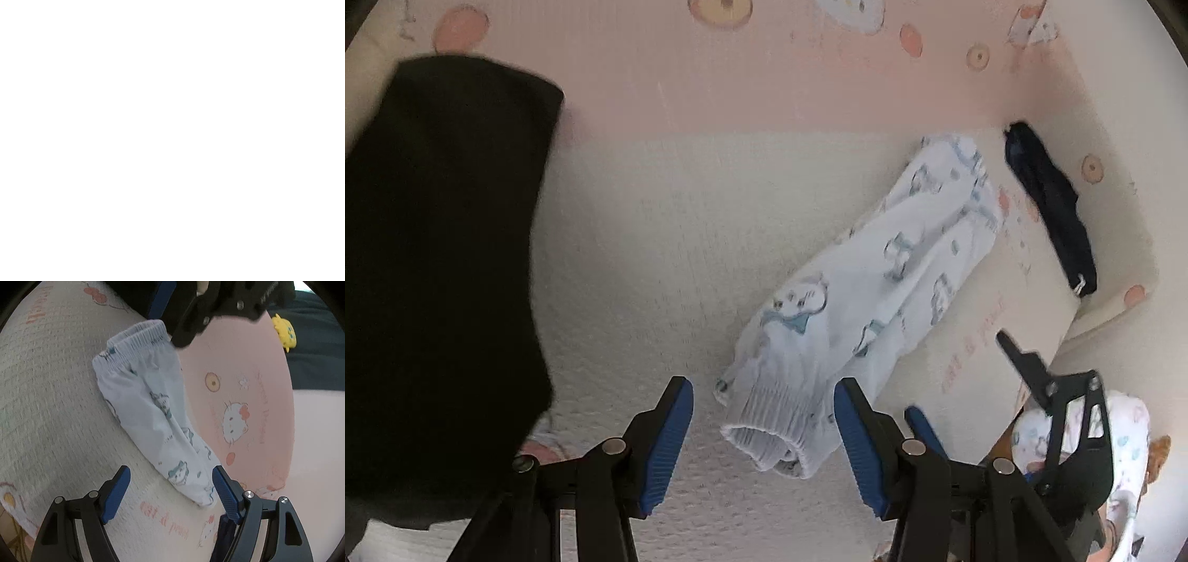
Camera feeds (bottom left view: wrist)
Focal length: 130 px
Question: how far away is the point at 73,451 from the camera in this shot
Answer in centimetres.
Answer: Looks like 9.7 centimetres.

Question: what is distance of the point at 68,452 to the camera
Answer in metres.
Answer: The camera is 0.092 metres from the point at 68,452.

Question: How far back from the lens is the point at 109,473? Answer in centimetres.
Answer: 12.7 centimetres or so.

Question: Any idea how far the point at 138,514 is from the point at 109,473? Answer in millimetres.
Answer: Best guess: 74 millimetres.

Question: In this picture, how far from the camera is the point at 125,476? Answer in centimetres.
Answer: It's roughly 10.1 centimetres from the lens.

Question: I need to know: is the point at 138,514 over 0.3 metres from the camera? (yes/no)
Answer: No.

